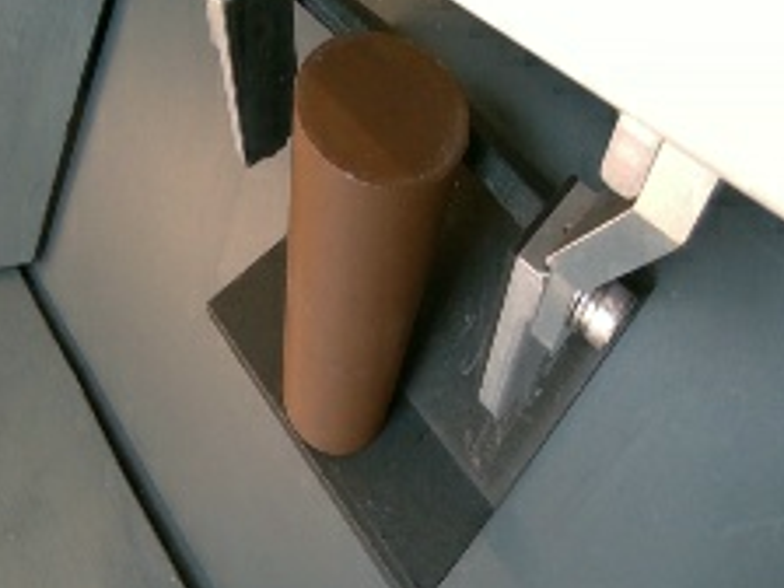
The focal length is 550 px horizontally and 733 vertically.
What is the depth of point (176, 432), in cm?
29.3
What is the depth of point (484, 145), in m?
0.135
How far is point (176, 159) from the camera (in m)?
0.276
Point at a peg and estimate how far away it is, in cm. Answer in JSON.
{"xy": [365, 243], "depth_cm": 12.3}
